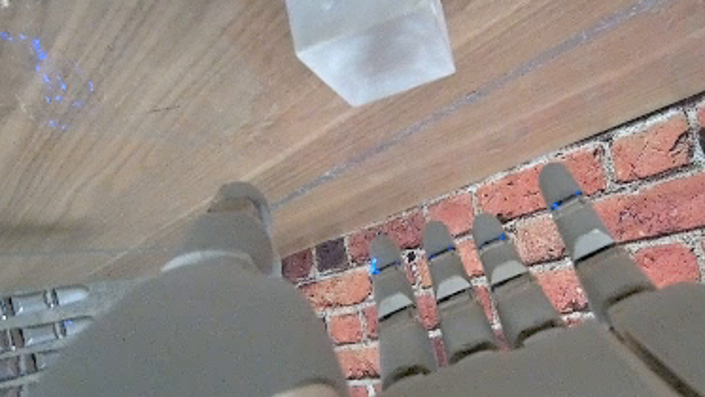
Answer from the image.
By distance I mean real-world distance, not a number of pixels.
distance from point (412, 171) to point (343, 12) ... 36.4 cm.
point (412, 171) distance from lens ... 51.9 cm.
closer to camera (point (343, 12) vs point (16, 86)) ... Point (343, 12).
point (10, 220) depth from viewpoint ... 44.2 cm.
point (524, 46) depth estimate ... 29.5 cm.
